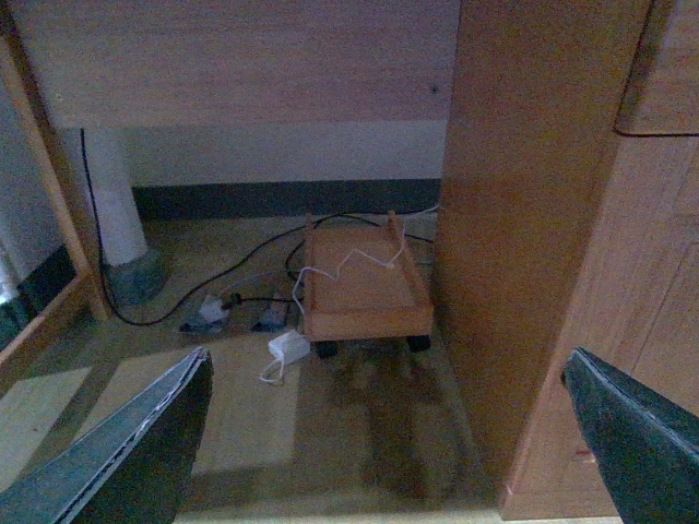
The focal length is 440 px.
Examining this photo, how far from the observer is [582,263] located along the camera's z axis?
1.259 feet

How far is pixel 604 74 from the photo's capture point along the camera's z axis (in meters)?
0.338

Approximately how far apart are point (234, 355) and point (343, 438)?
295 mm

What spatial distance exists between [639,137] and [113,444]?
0.390 m

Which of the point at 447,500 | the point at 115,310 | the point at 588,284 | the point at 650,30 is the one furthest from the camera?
the point at 115,310

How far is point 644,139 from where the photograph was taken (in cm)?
33.2

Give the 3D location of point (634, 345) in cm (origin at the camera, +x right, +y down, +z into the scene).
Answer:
(28.6, 7.9, 43.3)

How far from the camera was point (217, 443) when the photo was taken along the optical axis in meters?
0.706

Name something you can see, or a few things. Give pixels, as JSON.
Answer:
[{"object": "wheeled wooden stand", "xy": [360, 288]}]

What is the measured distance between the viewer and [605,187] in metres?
0.347

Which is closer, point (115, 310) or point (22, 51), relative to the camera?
point (22, 51)

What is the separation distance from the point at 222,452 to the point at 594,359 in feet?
2.335

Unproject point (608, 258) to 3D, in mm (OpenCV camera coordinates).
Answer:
(228, -8, 380)

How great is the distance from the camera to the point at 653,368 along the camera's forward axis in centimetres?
45.3

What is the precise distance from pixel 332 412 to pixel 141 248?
637 mm

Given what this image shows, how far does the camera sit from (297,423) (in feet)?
2.441

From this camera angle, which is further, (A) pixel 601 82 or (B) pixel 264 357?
(B) pixel 264 357

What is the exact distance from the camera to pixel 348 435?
723 mm
